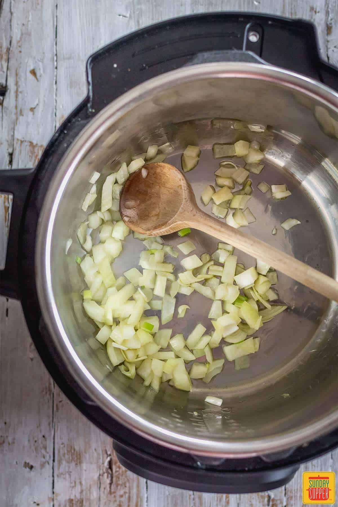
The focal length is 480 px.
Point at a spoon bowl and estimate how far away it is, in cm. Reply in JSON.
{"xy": [156, 200], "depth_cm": 34.5}
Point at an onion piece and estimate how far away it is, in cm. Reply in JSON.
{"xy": [107, 192], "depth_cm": 34.8}
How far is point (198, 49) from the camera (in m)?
0.301
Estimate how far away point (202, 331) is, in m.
0.366
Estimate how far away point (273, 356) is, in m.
0.370
